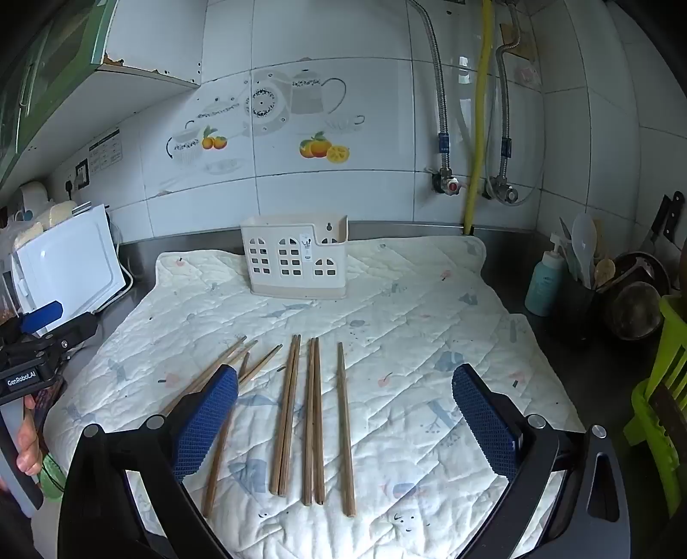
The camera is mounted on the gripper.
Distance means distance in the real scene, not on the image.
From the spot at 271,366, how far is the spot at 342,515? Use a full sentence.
Taking depth into account, the spot at 271,366 and the spot at 342,515 are 21.7 centimeters apart.

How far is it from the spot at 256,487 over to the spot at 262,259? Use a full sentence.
A straight line from the spot at 256,487 to the spot at 262,259 would be 37.8 centimeters long.

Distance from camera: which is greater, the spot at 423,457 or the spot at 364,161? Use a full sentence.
When the spot at 423,457 and the spot at 364,161 are compared by camera distance, the farther is the spot at 364,161.

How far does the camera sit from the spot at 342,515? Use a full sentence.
Seen from the camera, the spot at 342,515 lies at a depth of 16.7 centimeters.

